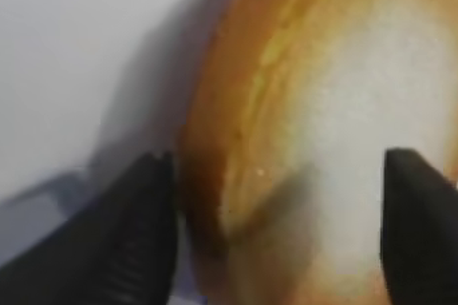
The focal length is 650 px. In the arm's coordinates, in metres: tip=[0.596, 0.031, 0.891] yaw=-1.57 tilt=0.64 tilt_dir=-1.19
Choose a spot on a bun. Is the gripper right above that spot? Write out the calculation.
Bun: at (339, 118)
Going straight down, the gripper lands at: (278, 223)
Gap right in the picture ≈ 0.014 m
Gap up in the picture ≈ 0.018 m
Picture right, in the arm's axes = (cos(yaw), sin(yaw)) = (cos(-1.57), sin(-1.57)) = (0.001, -1.000)
Picture up, in the arm's axes = (-sin(yaw), cos(yaw)) = (1.000, 0.001)
Move = gap right × picture right + gap up × picture up = 0.014 × (0.001, -1.000) + 0.018 × (1.000, 0.001) = (0.018, -0.014) m
New position = tip + move = (0.596, 0.031) + (0.018, -0.014) = (0.614, 0.017) m
Length of the move = √(0.018² + (-0.014)²) = 0.023 m
Lined up (within 0.02 m)? 0.023 ≥ 0.02, so no
